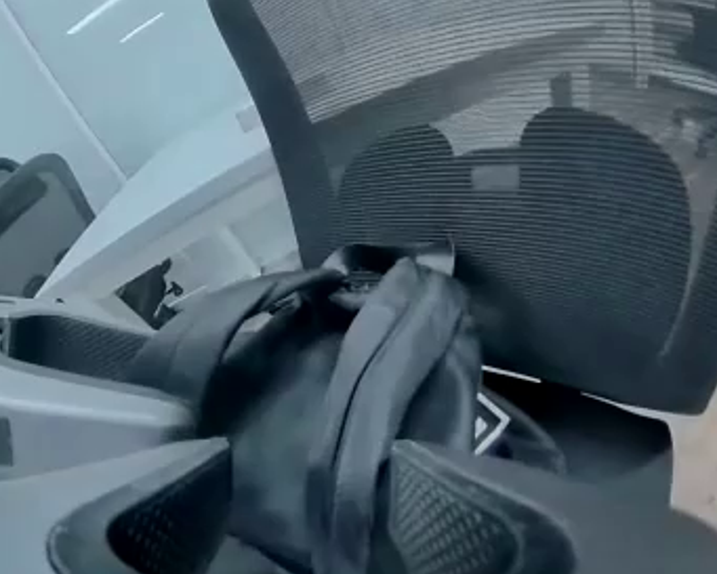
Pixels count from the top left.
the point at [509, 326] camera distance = 11.9 inches
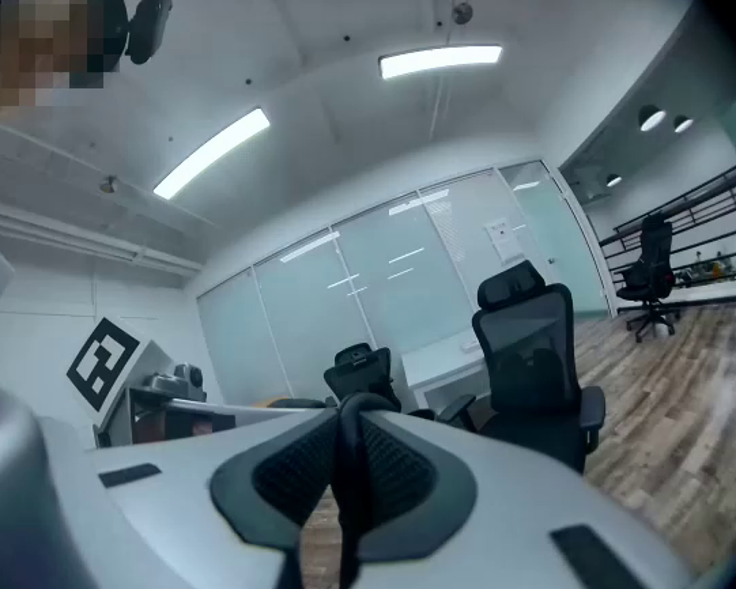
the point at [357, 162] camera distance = 91.2 inches
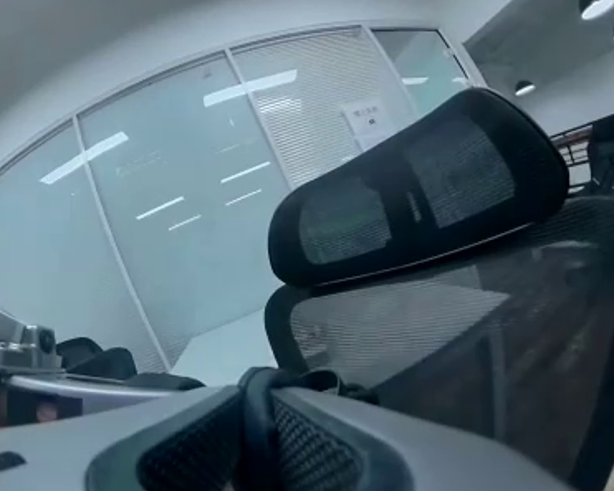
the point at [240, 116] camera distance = 54.0 inches
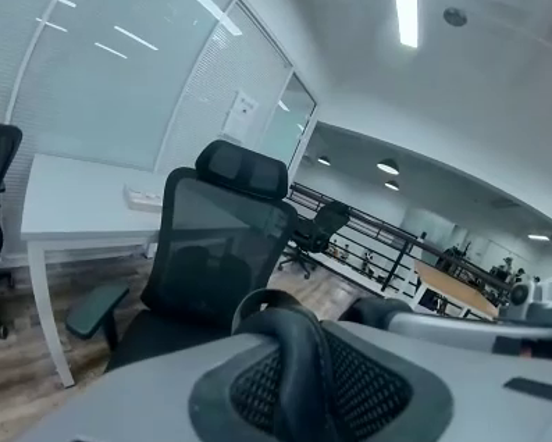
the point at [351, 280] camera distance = 115.1 inches
